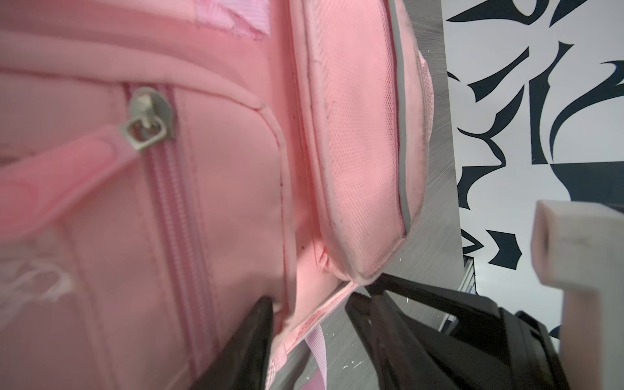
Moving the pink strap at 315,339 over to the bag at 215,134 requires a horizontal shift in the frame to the left.
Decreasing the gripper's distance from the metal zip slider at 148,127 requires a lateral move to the left.
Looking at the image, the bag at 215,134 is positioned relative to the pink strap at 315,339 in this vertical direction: up.
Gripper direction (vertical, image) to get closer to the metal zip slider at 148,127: up.
